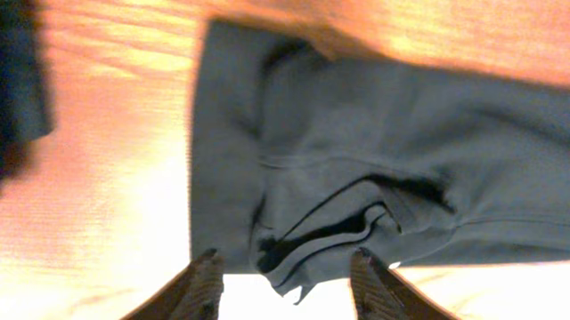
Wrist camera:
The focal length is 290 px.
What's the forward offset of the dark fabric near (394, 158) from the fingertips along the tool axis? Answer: 0.162 metres
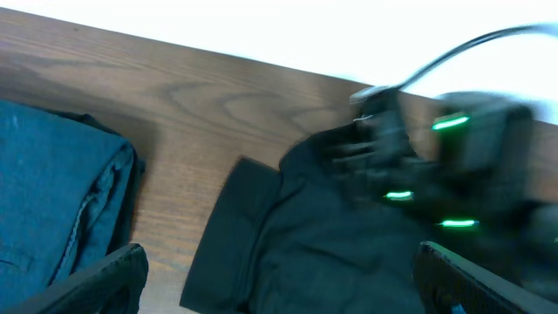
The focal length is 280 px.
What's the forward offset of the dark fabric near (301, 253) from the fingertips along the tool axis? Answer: 0.228 metres
